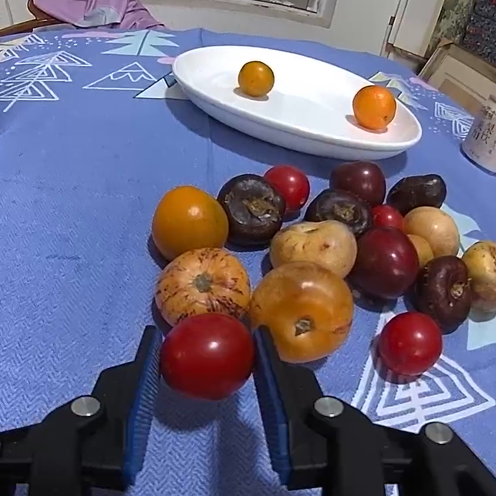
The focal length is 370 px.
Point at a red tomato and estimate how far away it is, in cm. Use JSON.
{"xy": [208, 355], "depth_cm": 10.4}
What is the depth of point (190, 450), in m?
0.13
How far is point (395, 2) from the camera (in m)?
1.17
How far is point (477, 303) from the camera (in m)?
0.18
